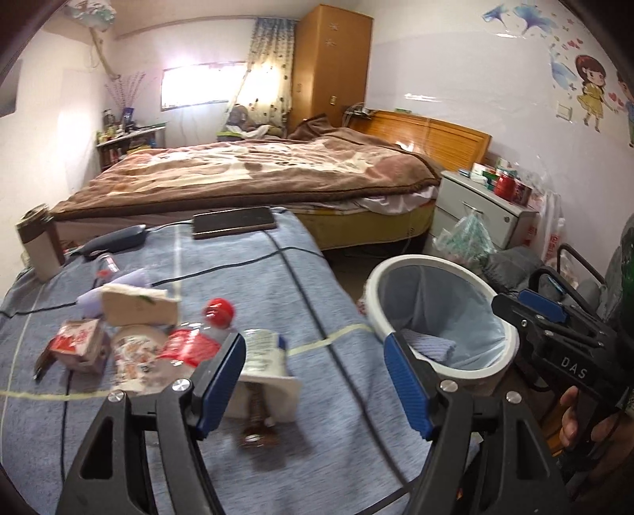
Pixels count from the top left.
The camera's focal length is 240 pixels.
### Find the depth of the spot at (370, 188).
It's 87.9cm away.

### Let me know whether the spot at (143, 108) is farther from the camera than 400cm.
No.

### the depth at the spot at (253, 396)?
Roughly 16.4cm from the viewpoint.

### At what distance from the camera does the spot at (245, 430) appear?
That's 14.4cm.

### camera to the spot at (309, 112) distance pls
Roughly 185.4cm from the viewpoint.

